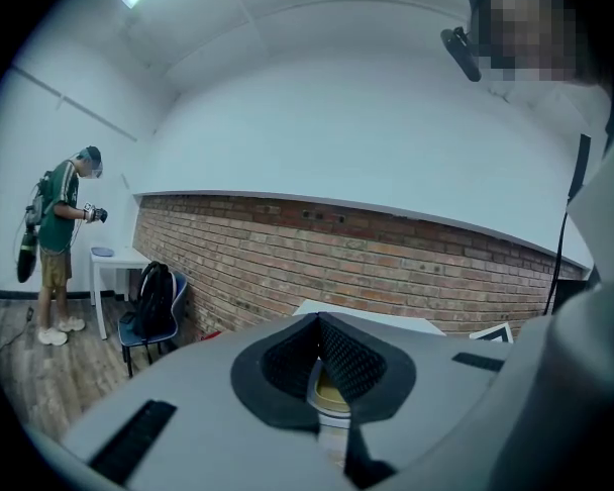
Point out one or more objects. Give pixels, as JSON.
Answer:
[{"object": "person", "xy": [60, 237]}]

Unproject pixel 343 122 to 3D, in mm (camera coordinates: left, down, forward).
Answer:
(-192, -656, 666)

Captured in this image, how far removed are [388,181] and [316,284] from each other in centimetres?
60.1

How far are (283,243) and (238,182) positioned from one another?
42.9cm

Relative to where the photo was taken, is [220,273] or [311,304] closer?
[311,304]

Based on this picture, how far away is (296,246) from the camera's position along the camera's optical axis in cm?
81.5

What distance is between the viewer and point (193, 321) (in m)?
0.952

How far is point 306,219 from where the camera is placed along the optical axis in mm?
817

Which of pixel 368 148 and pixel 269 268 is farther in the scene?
pixel 269 268

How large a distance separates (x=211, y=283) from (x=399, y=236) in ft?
3.849

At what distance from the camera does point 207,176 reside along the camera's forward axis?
852 mm

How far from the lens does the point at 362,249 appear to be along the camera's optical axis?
0.732 meters

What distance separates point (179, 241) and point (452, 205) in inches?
71.15

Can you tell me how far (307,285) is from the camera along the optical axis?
77.8 cm

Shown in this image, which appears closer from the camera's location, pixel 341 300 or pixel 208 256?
pixel 341 300

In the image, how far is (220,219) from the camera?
963 millimetres

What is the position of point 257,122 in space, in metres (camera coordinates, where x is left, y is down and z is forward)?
(0.331, -0.793, 0.803)

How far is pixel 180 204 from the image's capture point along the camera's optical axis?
3.639 ft
